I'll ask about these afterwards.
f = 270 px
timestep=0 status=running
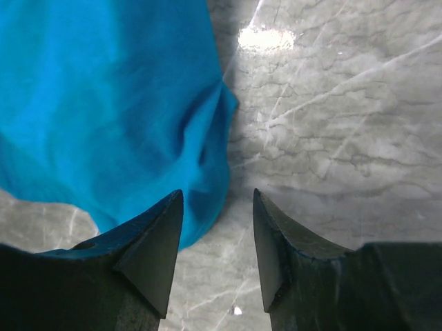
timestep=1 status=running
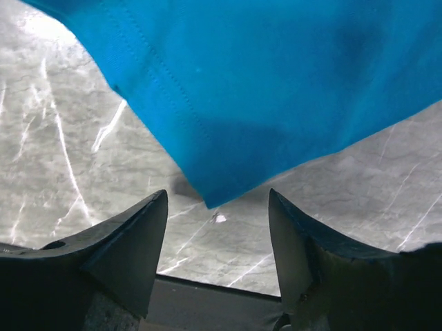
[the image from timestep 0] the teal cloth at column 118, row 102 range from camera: 13 cm
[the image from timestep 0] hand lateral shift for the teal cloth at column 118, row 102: left 5 cm
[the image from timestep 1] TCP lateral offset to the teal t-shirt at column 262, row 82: right 2 cm
